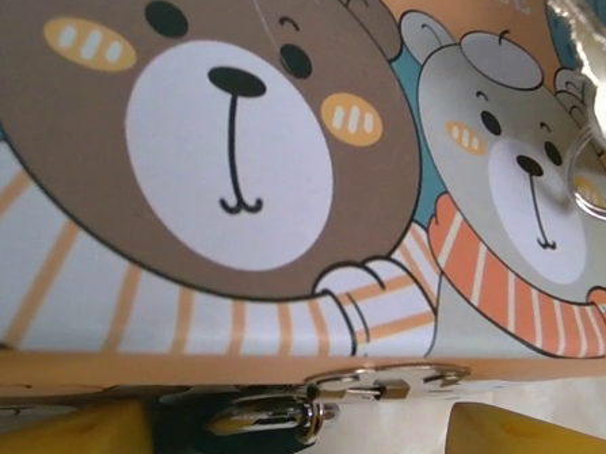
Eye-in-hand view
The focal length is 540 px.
Looking at the spot at pixel 277,434 and the spot at pixel 221,19, the camera sits closer to the spot at pixel 221,19.
The padlock at 243,426 appears at a camera distance of 8.6 centimeters.
Seen from the camera, the spot at pixel 582,88 lies further off than the spot at pixel 518,205 by about 2.3 centimeters.
Relative to the camera, the spot at pixel 128,389 sits at a depth of 8.4 centimeters.
The z-distance from the camera to the spot at pixel 464,83 is 7.9 centimeters.
The distance between the lens and the spot at pixel 548,300 is 7.0 centimeters.
